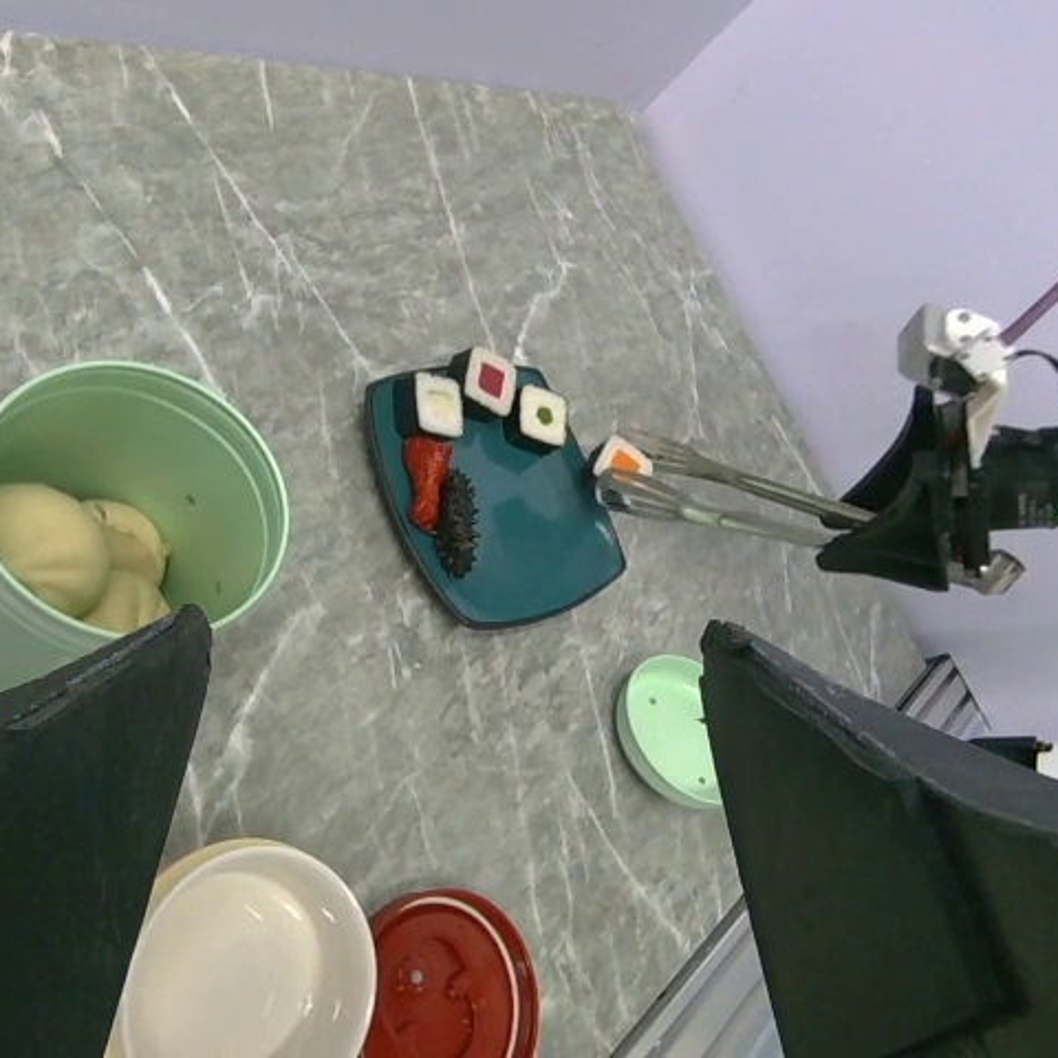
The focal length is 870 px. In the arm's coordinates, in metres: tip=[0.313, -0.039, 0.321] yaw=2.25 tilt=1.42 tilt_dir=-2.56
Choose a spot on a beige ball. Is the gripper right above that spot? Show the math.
Beige ball: at (36, 527)
Going straight down, the gripper lands at: (66, 855)
Offset right in the image ≈ -0.056 m
Offset up in the image ≈ 0.095 m
Image right, in the arm's axes = (cos(yaw), sin(yaw)) = (cos(2.25), sin(2.25)) = (-0.628, 0.778)
Image up, in the arm's axes = (-sin(yaw), cos(yaw)) = (-0.778, -0.628)
Move = offset right × image right + offset up × image up = -0.056 × (-0.628, 0.778) + 0.095 × (-0.778, -0.628) = (-0.039, -0.103) m
Target = tip + move = (0.313, -0.039) + (-0.039, -0.103) = (0.274, -0.142) m
Distance to move = √((-0.039)² + (-0.103)²) = 0.110 m
Lined up (within 0.02 m)? 0.110 ≥ 0.02, so no
